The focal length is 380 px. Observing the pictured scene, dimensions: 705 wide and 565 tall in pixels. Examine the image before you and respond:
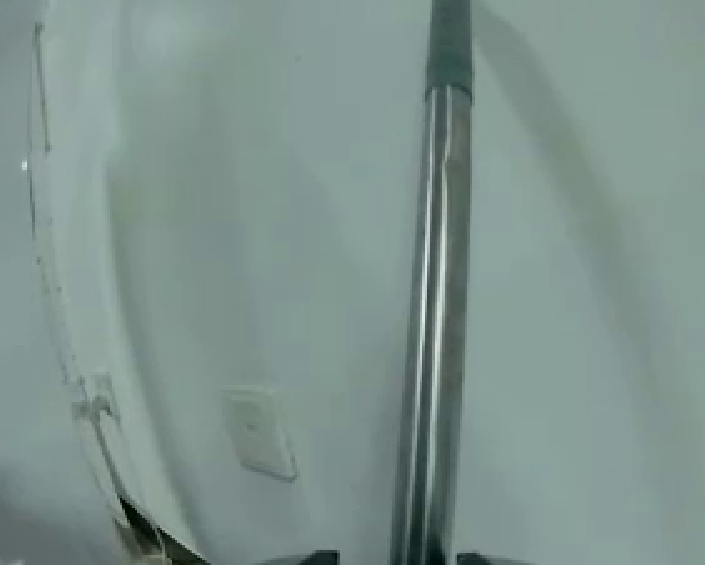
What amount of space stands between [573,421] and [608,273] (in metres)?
0.089

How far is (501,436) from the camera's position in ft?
0.715

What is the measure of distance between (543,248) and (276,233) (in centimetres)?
20.8

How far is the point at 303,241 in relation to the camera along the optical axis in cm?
30.2

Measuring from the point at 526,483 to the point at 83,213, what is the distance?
72.7 centimetres

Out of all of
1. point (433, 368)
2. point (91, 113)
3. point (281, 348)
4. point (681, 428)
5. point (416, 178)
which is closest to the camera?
point (433, 368)

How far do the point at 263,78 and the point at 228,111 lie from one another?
0.049 meters

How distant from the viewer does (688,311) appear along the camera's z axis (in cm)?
15.3

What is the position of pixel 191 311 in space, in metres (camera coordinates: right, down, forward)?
(-0.179, 0.027, 0.410)

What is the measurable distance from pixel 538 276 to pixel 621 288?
0.151ft

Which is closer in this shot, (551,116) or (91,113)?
(551,116)

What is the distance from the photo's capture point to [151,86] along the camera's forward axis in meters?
0.428

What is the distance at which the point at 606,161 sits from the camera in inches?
6.95

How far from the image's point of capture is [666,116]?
15.6cm

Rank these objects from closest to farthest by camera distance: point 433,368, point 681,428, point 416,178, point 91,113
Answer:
point 433,368 < point 681,428 < point 416,178 < point 91,113

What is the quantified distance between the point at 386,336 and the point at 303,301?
0.080 metres

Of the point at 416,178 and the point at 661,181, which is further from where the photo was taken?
the point at 416,178

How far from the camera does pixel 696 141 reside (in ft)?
0.485

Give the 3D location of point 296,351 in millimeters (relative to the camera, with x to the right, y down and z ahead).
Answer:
(-49, 57, 319)

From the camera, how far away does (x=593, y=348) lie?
18.4 centimetres

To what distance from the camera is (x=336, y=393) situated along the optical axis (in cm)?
29.7

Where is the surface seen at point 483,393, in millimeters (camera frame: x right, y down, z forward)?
(84, 70, 224)
